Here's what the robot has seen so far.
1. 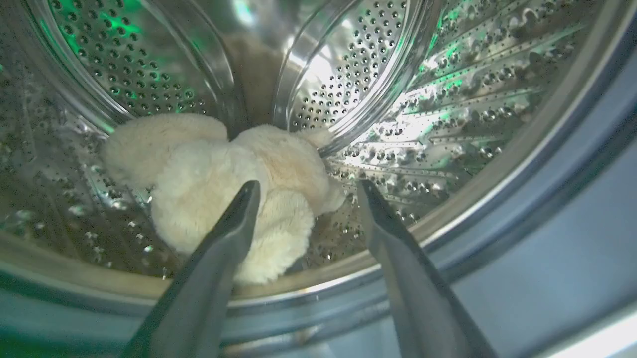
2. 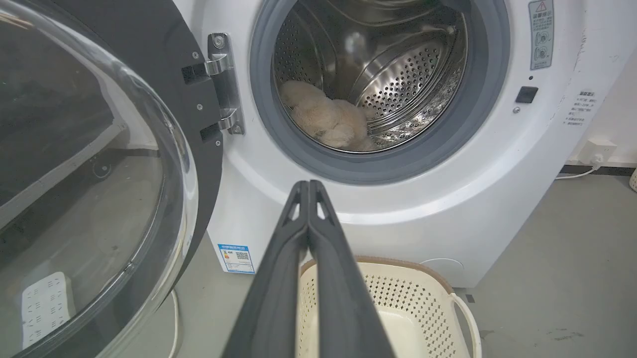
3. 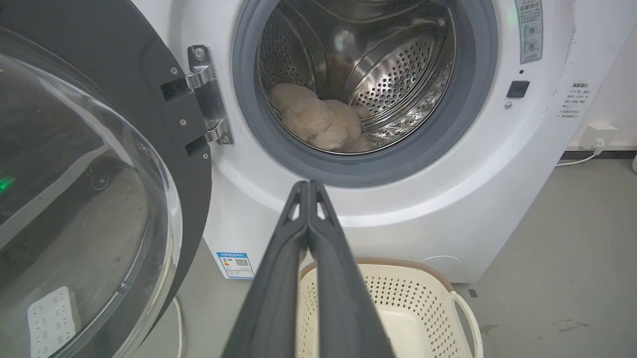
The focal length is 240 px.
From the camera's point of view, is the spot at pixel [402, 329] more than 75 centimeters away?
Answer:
No
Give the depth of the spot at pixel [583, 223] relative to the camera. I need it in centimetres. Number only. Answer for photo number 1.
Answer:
12.8
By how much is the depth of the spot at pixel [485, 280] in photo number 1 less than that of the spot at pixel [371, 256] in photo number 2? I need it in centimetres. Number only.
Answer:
34.3
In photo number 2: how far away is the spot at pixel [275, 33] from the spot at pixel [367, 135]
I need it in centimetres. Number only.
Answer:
38.5
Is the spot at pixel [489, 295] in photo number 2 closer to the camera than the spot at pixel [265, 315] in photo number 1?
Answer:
No
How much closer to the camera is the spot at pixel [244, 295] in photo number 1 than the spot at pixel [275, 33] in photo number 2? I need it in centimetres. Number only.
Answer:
12.5
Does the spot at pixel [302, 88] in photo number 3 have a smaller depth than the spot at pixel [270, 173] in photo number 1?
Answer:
No
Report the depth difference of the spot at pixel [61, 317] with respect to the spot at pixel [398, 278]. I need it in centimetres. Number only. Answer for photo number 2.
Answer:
-26.8
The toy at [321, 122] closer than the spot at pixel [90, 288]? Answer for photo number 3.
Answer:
No
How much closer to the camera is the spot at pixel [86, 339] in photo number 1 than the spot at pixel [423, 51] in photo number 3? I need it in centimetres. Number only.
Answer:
53.5
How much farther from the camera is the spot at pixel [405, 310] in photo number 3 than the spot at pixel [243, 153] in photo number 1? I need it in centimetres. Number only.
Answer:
32.2
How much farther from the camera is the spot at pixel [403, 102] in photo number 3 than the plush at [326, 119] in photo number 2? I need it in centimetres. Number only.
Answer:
15.5
